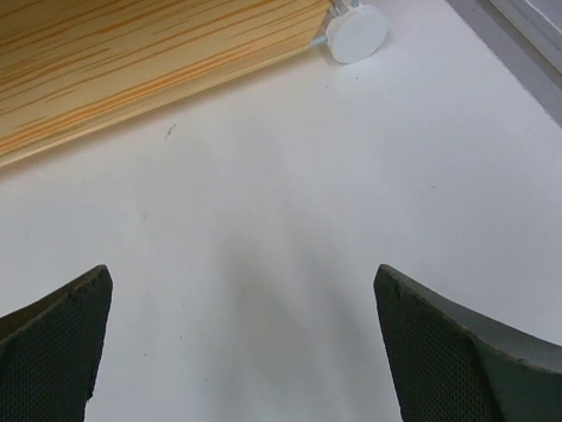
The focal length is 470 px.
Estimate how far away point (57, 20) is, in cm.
31.3
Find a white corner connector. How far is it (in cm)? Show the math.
Location: (358, 33)
Opposite edges: (330, 16), (378, 46)
Size in pixels = √((378 - 330)² + (46 - 16)²) = 57 px
Physical size ≈ 3.4 cm
Distance = focal length · physical size / size in pixels = 470 · 3.4 / 57 = 28.0 cm
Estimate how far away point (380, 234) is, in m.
0.231
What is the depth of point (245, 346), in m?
0.215
